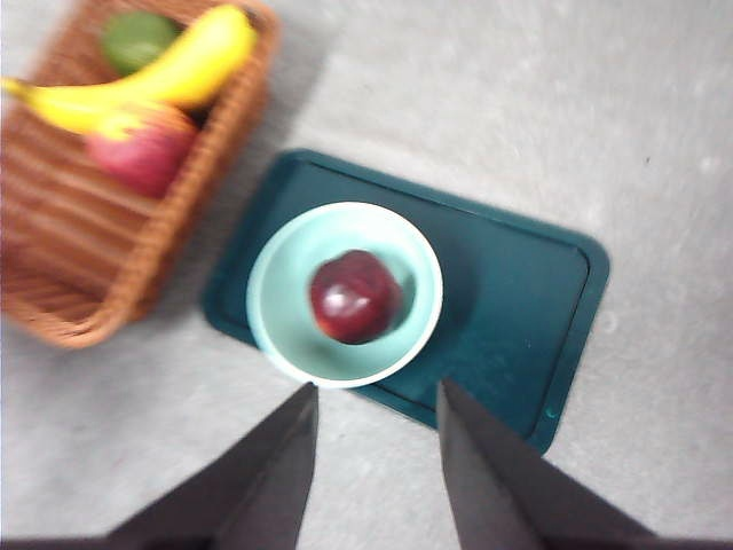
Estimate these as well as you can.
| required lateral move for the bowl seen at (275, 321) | left |
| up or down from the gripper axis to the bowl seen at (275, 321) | down |
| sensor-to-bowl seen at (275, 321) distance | 13.2 inches |
